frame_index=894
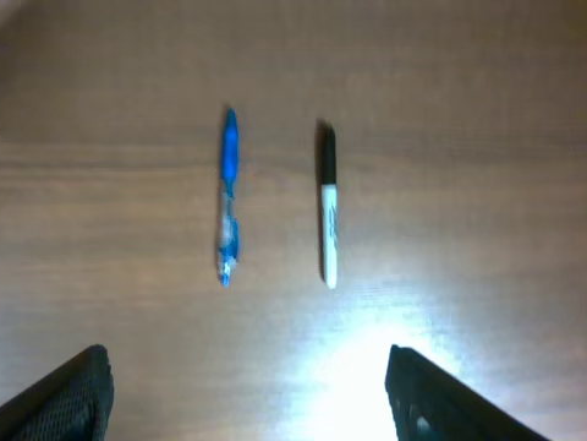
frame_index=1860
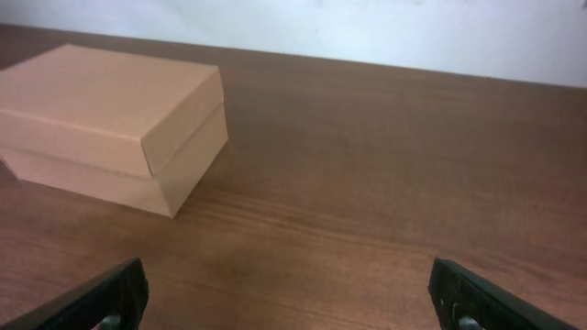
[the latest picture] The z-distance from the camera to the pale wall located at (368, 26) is 53.8 cm.
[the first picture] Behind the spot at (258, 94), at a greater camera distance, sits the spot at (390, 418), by 5.6 cm.
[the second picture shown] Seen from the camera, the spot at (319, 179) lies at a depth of 34.0 cm.
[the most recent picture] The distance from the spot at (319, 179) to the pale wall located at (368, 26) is 34.9 cm.
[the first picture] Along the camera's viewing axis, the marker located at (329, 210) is 33.9 cm out.
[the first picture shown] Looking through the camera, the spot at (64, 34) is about 28.9 cm away.
